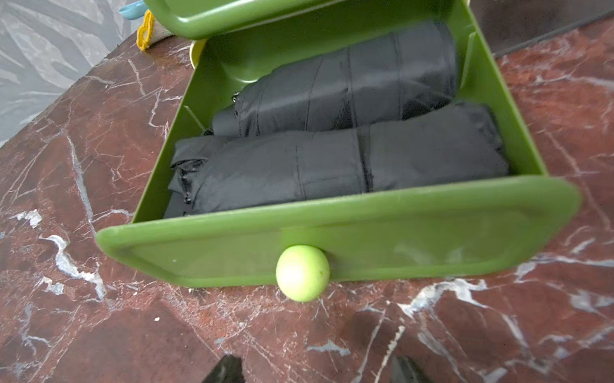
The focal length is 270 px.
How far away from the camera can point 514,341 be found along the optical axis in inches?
4.44

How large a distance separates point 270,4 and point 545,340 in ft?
0.723

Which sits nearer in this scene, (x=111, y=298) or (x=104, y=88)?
(x=111, y=298)

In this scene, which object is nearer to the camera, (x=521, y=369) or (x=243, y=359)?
(x=521, y=369)

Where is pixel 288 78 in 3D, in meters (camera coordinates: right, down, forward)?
(-0.011, -0.065, 0.176)

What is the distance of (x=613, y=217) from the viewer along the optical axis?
12.9 centimetres

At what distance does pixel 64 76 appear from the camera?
50.6 cm

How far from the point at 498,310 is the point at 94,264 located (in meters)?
0.278

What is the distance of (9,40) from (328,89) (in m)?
0.574

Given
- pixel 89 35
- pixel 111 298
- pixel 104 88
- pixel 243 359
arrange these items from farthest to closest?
pixel 89 35
pixel 104 88
pixel 111 298
pixel 243 359

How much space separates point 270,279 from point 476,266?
0.339 ft

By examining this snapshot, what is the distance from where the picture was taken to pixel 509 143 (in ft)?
0.395

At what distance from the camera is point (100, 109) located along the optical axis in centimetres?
37.9

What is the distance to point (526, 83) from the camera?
190 mm

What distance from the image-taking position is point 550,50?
7.90 inches

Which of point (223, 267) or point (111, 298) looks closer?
point (223, 267)

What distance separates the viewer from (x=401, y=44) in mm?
157

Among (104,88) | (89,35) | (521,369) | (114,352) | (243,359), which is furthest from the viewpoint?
(89,35)

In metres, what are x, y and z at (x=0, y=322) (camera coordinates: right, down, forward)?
(-0.242, 0.097, 0.215)

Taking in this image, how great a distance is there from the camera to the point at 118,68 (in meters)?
0.444

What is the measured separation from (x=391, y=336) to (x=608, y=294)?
0.095 metres

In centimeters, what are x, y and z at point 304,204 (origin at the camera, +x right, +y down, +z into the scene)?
(-0.1, 0.4, 9.7)

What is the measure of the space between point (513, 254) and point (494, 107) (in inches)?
2.66
